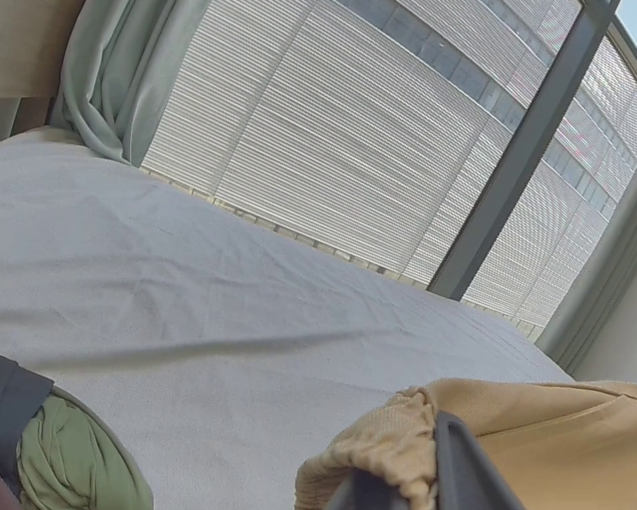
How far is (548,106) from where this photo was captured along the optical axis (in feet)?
3.954

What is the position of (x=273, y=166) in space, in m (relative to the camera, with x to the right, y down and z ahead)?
(-0.163, -0.308, 1.215)

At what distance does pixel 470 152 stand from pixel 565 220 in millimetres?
680

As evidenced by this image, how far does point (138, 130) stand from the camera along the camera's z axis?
99.0 centimetres

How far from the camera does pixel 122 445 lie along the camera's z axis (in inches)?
10.98

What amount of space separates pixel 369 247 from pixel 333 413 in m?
0.990

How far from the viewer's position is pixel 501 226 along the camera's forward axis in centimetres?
134.3

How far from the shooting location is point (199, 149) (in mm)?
1140

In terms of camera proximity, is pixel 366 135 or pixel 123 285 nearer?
pixel 123 285

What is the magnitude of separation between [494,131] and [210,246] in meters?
1.239

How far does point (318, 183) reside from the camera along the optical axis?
50.04 inches

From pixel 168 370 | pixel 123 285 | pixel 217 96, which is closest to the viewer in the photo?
pixel 168 370

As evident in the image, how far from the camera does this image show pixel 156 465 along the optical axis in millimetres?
304

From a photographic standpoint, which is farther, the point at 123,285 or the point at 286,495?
the point at 123,285

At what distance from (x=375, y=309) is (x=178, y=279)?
0.510 m

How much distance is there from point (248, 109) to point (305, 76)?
22.0cm

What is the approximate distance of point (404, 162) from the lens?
130.0 centimetres

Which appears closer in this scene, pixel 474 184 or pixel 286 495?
pixel 286 495

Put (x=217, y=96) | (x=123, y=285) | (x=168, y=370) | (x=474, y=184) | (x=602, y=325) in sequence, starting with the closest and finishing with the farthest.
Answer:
(x=168, y=370), (x=123, y=285), (x=217, y=96), (x=474, y=184), (x=602, y=325)

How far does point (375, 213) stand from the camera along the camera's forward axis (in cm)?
136.1

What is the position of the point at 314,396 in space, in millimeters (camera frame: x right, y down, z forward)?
(-12, 206, 496)

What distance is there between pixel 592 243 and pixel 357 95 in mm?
1536

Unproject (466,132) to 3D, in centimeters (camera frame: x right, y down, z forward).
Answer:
(59.9, -51.9, 129.3)
